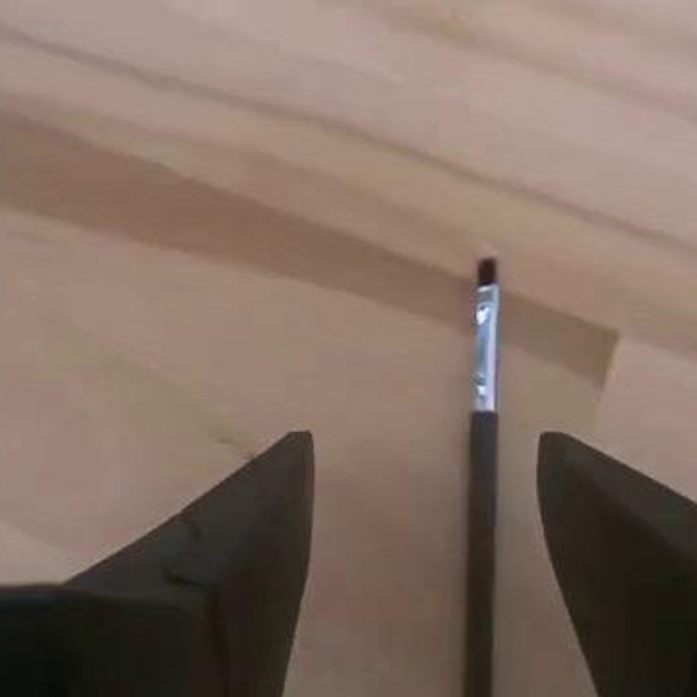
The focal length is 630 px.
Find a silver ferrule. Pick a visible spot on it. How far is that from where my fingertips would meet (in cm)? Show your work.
Where the fingertips would meet: at (433, 458), depth ≈ 10.9 cm
Silver ferrule: at (486, 293), depth ≈ 15.0 cm
Forward = object depth - fingertip depth = 15.0 - 10.9 = 4.1 cm
Right of the fingertips ≈ 1.7 cm
Down from the fingertips ≈ -3.2 cm
Straight-line distance = √(forward² + right² + down²) = √(4.1² + 1.7² + (-3.2)²) = 5.5 cm
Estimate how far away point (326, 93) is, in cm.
16.8
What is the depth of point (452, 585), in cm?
13.2
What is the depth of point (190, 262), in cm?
15.5
